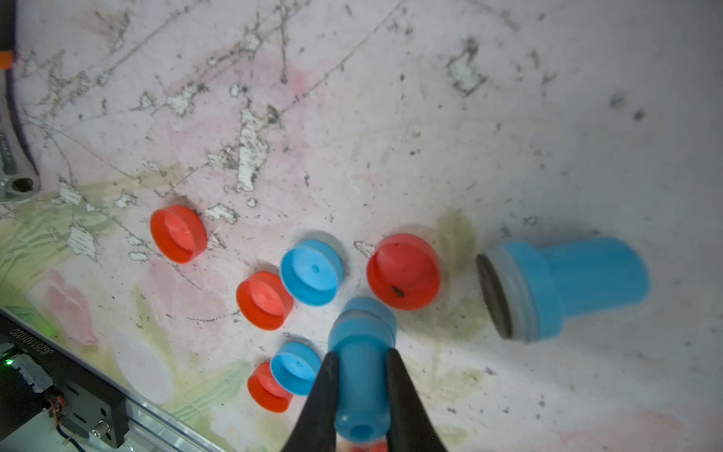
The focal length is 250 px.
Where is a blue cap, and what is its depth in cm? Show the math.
Location: (312, 272)
Edge pixels: (290, 249), (335, 295)
Apparent span = √((335 − 290)² + (295 − 249)²) = 64 px
Real span ≈ 2.6 cm
Depth = focal length × real span / apparent span = 250 × 2.6 / 64 = 10.2 cm
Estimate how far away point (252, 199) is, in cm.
10.8
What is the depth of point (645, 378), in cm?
8.5
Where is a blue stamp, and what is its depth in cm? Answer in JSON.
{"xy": [362, 333], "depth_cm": 9.4}
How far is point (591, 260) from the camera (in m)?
0.065
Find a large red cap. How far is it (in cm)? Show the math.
Location: (403, 272)
Edge pixels: (375, 250), (436, 296)
Apparent span = √((436 − 375)² + (296 − 250)²) = 76 px
Real span ≈ 2.7 cm
Depth = focal length × real span / apparent span = 250 × 2.7 / 76 = 8.9 cm
